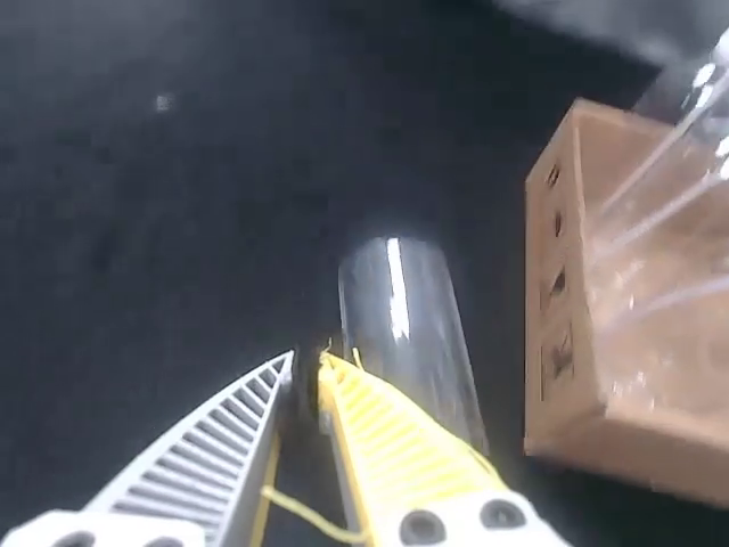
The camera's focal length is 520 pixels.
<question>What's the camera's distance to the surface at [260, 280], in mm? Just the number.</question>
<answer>223</answer>
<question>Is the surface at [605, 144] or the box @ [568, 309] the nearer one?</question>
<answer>box @ [568, 309]</answer>
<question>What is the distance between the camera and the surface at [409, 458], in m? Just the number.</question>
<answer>0.10</answer>
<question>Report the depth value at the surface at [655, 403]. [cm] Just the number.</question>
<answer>22</answer>
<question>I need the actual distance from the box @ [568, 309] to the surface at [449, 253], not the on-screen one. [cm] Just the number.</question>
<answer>7</answer>
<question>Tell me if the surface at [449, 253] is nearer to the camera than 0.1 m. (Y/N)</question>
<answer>N.</answer>
